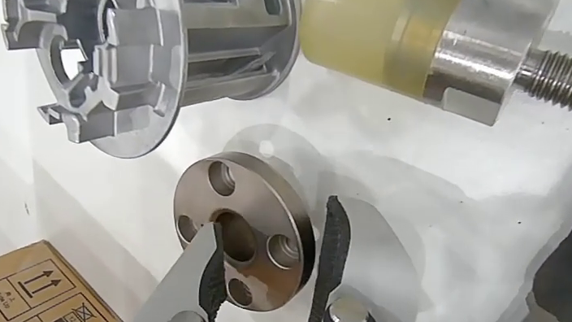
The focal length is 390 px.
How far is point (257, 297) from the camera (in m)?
0.132
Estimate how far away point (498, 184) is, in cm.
9.2
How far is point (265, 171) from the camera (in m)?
0.119
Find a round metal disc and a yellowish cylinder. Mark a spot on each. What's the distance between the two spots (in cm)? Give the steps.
Round metal disc: pixel (235, 192), depth: about 12.2 cm
Yellowish cylinder: pixel (376, 19), depth: about 7.6 cm
Offset across the image: about 4.6 cm
Depth offset = 12.2 - 7.6 = 4.6 cm
Straight-line distance = sqrt(offset across the image^2 + depth offset^2) = sqrt(4.6^2 + 4.6^2) = 6.5 cm
